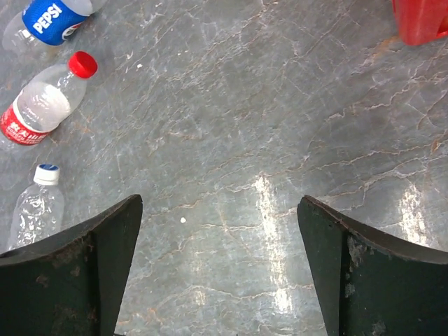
Given the bottle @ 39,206 and the red cap @ 82,66, the object closer to the gripper's fingertips is the red cap.
Horizontally, the blue logo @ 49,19 falls on this side of the gripper in the photo: left
Seen from the camera, the offset of the red label @ 15,129 from the red cap @ 82,66 is 130 mm left, 72 mm down and 56 mm forward.
Toward the blue logo, the red label must move in the image in this vertical direction: up.
